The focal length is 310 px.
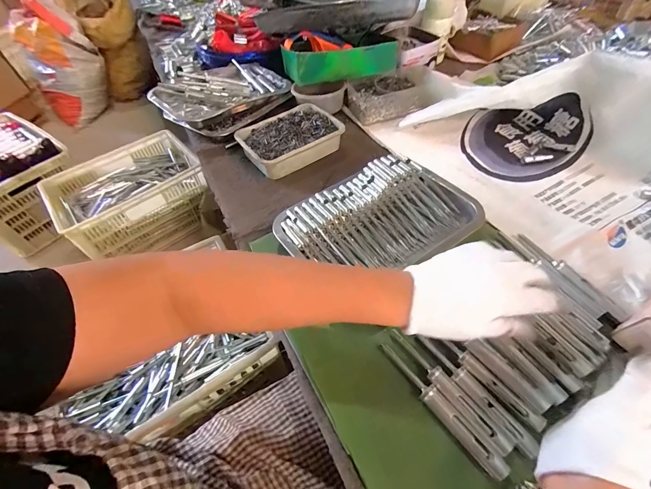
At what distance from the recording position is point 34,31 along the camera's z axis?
1291mm

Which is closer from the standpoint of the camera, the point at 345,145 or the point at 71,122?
the point at 345,145

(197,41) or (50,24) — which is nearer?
(197,41)

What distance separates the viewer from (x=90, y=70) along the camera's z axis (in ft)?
4.774

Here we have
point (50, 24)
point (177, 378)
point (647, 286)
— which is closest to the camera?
point (647, 286)

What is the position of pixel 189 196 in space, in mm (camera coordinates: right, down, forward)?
(-479, -167, 1099)

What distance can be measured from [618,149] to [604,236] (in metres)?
0.182

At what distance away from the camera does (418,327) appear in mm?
279

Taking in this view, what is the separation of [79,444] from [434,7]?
0.922 metres

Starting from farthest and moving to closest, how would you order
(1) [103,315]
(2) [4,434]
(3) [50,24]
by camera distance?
(3) [50,24]
(1) [103,315]
(2) [4,434]

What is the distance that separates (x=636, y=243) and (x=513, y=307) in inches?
11.99

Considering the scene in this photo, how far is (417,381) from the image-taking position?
0.317 m

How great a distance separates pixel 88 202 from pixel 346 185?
101.1cm

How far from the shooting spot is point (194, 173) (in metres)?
1.051

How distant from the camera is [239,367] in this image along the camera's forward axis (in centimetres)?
61.8

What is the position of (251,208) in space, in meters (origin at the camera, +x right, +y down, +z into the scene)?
(-0.120, -0.059, 0.507)

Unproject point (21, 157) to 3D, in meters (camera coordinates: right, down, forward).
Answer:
(-1.015, -0.290, 1.043)

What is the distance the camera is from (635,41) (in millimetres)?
571

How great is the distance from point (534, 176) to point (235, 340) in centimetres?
68.2

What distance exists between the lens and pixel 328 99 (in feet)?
2.020

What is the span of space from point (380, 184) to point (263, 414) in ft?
1.232

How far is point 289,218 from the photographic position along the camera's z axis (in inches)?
17.00

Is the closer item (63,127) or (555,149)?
(555,149)
